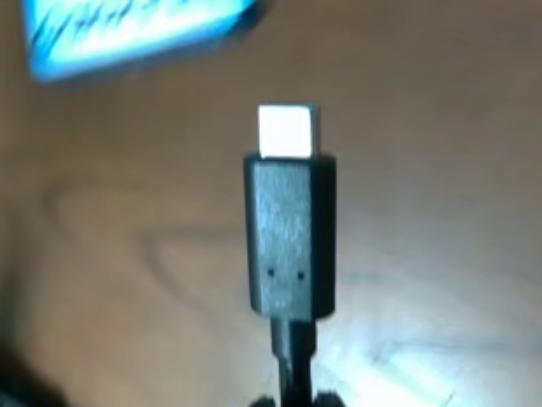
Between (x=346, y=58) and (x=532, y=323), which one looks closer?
(x=532, y=323)

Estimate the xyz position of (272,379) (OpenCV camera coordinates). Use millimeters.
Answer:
(1, 120, 381)

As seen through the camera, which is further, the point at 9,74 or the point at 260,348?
the point at 9,74

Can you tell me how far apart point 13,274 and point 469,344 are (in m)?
0.390

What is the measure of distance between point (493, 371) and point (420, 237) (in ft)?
0.280

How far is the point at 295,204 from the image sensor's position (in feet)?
0.275

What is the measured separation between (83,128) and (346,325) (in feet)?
0.856

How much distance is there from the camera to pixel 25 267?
498 millimetres

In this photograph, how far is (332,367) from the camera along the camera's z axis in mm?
361

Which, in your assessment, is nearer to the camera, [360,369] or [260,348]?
[360,369]

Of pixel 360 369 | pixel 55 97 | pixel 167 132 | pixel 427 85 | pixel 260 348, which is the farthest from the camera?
pixel 55 97

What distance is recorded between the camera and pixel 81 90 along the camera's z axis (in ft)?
1.505

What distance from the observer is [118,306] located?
44.7 cm

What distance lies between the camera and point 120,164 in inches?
17.39

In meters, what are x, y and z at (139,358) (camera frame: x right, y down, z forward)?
(-0.102, 0.121, 0.438)

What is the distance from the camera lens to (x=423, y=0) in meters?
0.330

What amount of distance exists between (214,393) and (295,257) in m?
0.348

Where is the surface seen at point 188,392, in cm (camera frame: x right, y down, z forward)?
(-6.1, 14.0, 41.7)

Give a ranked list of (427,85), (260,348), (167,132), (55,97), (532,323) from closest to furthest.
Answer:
(532,323) → (427,85) → (260,348) → (167,132) → (55,97)

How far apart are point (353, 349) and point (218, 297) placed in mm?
104

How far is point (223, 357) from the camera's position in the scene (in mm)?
400

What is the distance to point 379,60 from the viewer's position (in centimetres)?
34.3

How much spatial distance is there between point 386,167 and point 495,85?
75 mm
